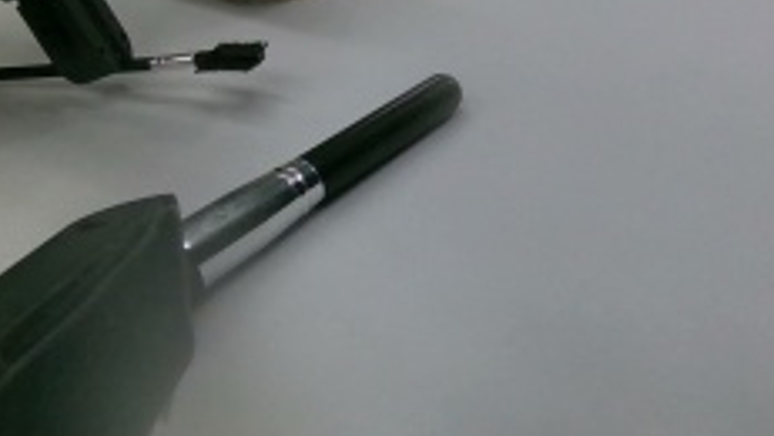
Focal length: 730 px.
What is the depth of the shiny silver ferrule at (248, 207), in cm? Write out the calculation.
Actual size ≈ 1.9 cm
Edges: (236, 189), (269, 240)
Apparent size = √((269 - 236)² + (240 - 189)²) = 61 px
Distance = focal length × actual size / apparent size = 730 × 1.9 / 61 = 22.7 cm
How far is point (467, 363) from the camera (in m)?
0.197
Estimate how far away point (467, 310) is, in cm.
21.2
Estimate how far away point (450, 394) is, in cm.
18.9
